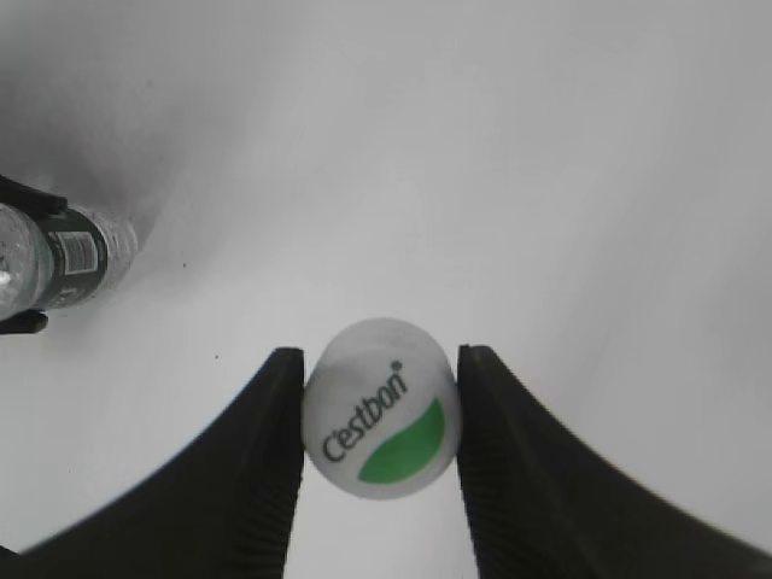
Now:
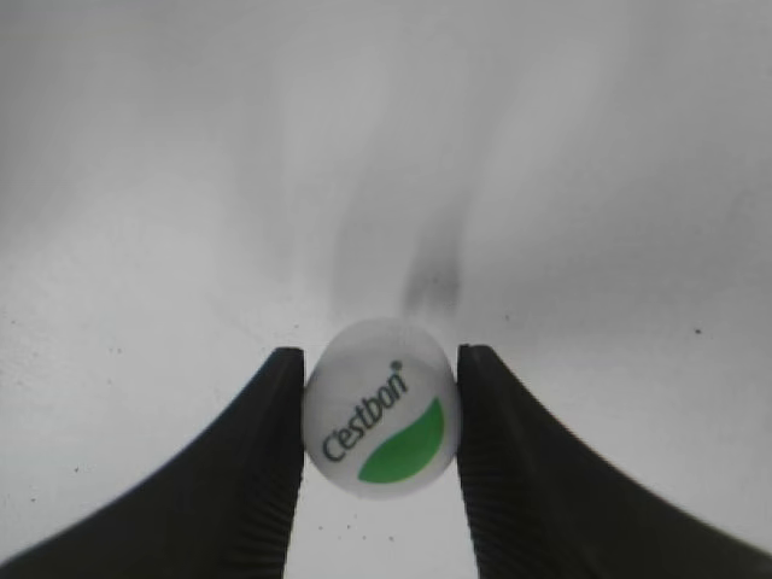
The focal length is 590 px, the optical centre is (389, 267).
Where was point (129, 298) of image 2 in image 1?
[280, 261]
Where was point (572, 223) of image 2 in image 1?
[467, 264]
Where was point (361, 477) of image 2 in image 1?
moved
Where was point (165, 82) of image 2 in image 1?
[326, 179]
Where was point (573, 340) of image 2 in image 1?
[460, 310]
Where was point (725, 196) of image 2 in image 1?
[519, 264]
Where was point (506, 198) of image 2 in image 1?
[445, 250]
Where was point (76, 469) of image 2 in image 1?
[221, 339]
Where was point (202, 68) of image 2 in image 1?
[342, 178]
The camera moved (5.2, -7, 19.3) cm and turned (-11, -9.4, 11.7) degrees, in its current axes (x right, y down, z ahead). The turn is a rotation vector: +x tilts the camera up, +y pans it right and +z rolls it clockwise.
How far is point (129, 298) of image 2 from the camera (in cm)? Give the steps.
In image 1: (280, 261)
Lens distortion: small
Without the rotation = (280, 261) rotated by (11, 9.4, -11.7) degrees = (366, 160)
Shift in x = 366 - 129 = 237 px
Pixels from centre = 366 - 389 = -23 px
Depth = (focal length * move right - pixels from centre * move ahead) / shift = (590 * 5.2 - (-23) * 19.3) / 237 = (3068 - (-443.9)) / 237 = 3511.9 / 237 = 14.8 cm
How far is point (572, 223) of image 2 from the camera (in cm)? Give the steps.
In image 1: (467, 264)
Lens distortion: small
Without the rotation = (467, 264) rotated by (11, 9.4, -11.7) degrees = (557, 120)
Shift in y = 120 - 223 = -103 px
Pixels from centre = 120 - 267 = -147 px
Depth = (focal length * move down - pixels from centre * move ahead) / shift = (590 * (-7) - (-147) * 19.3) / (-103) = (-4130 - (-2837.1)) / (-103) = -1292.9 / (-103) = 12.6 cm
